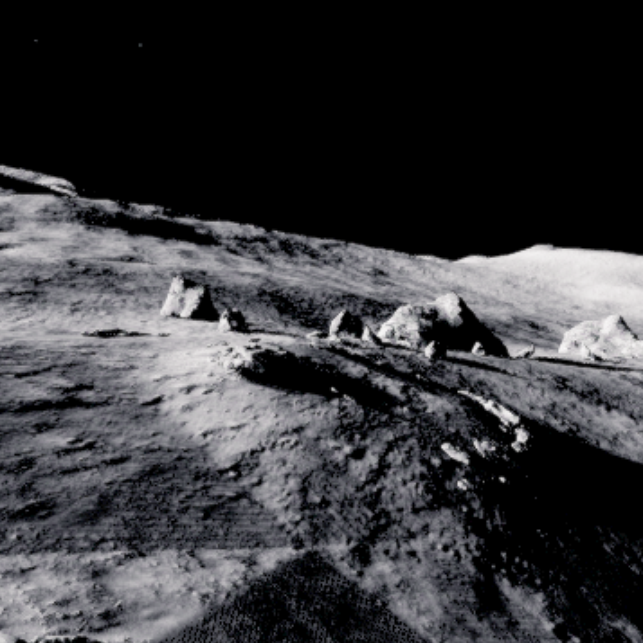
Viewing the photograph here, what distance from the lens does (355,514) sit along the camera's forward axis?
15310mm

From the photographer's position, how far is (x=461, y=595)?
12.8m

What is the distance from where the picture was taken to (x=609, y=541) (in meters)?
19.0

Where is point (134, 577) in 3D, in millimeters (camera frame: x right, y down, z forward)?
(-2875, 3855, 8724)

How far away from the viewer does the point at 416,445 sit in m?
21.1

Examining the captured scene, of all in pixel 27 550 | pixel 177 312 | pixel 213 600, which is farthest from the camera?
pixel 177 312

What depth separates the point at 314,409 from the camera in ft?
71.0

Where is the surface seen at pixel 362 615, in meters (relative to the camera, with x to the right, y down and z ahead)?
(0.63, 5.00, 10.35)

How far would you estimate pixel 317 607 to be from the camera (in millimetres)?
9779

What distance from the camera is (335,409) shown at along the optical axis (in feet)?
72.9

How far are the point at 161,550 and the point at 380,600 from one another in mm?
4255

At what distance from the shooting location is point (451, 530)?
16.3 m

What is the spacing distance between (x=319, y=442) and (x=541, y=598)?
294 inches

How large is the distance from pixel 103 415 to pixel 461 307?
2194 inches

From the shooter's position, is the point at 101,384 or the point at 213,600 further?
the point at 101,384

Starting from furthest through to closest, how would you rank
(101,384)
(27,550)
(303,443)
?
(101,384) > (303,443) > (27,550)

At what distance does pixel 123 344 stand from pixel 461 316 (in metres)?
45.9

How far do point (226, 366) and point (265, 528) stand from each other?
11.1 m

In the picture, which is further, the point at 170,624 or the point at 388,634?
the point at 388,634

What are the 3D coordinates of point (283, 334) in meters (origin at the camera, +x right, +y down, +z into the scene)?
(-3.78, 1.10, 53.59)

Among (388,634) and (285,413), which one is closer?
(388,634)

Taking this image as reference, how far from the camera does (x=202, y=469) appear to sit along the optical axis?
15.0 metres

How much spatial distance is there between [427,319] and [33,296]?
147ft
